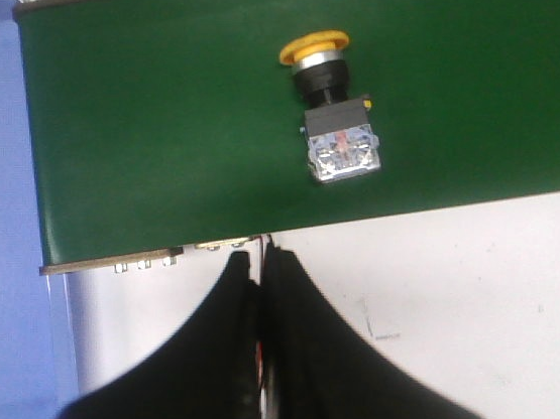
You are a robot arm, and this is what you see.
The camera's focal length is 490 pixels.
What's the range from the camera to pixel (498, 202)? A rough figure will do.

35 cm

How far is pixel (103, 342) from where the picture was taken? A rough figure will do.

35 cm

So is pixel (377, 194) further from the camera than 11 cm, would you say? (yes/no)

yes

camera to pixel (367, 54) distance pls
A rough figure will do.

28 cm

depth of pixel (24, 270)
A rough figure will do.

35 cm

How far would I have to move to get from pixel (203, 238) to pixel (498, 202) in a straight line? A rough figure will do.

21 cm

